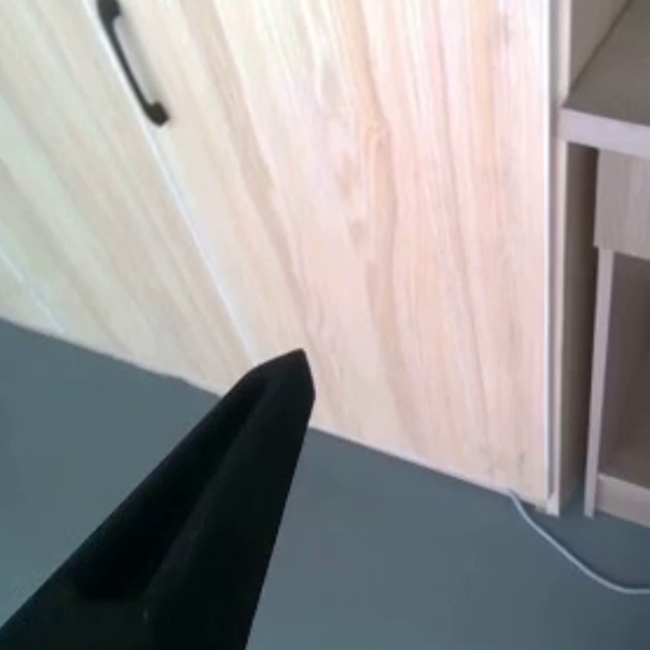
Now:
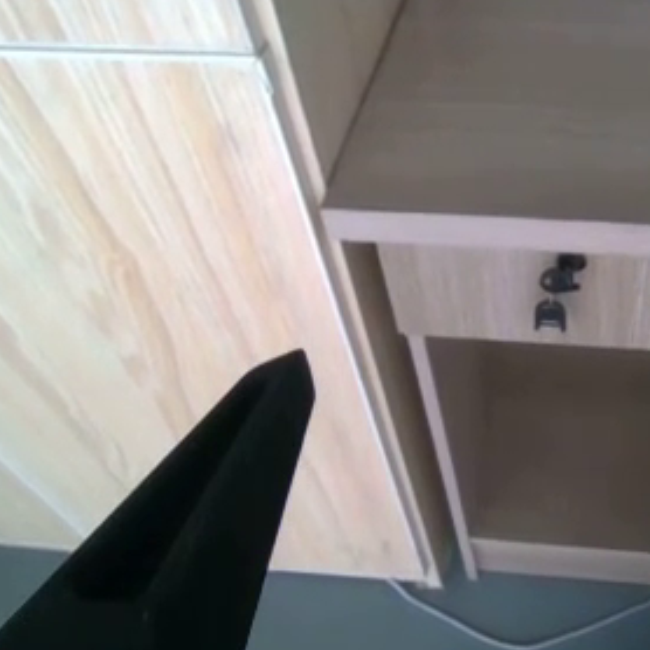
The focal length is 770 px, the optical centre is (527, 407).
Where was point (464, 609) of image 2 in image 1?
[575, 539]
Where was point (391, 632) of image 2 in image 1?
[504, 544]
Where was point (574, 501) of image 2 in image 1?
out of view
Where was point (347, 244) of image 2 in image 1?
[573, 146]
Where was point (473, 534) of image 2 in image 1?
[602, 469]
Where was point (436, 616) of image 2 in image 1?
[547, 540]
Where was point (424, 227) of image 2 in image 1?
[648, 141]
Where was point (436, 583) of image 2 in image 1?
[554, 510]
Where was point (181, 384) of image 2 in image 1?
[392, 258]
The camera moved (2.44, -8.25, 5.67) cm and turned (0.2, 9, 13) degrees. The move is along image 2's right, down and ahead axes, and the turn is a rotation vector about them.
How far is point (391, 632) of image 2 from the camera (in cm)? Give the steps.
In image 1: (504, 544)
Lens distortion: small
Corrected for the turn = (504, 544) rotated by (-0.2, -9, -13) degrees = (415, 564)
Parallax in y = 564 − 632 = -68 px
Pixels from centre = 564 − 407 = 157 px
Depth = (focal length × move down − pixels from centre × move ahead) / parallax = (770 × (-8.25) − 157 × 5.67) / (-68) = (-6352.5 − 890.19) / (-68) = -7242.69 / (-68) = 106.5 cm
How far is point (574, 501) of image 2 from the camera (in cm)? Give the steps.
In image 1: out of view, so can't triangulate
Estimated depth ≈ 102.7 cm
